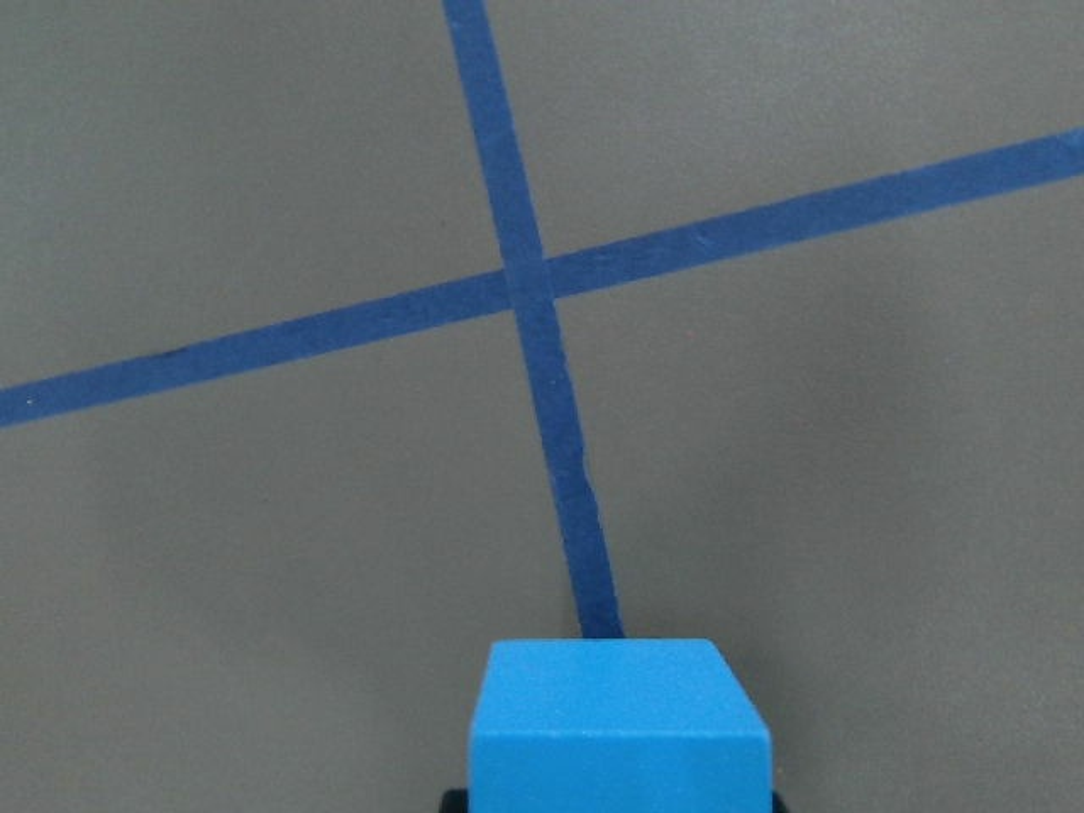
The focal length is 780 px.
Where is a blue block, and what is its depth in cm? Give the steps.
Location: (588, 727)
Endpoints: (473, 725), (764, 725)
Apparent size = 764 − 473 = 291 px
Actual size ≈ 4.5 cm
Distance from the camera = focal length × actual size ÷ apparent size = 780 × 4.5 ÷ 291 = 12.1 cm
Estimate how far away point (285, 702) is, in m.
0.20
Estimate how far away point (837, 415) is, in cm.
17.8
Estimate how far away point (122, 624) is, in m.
0.20
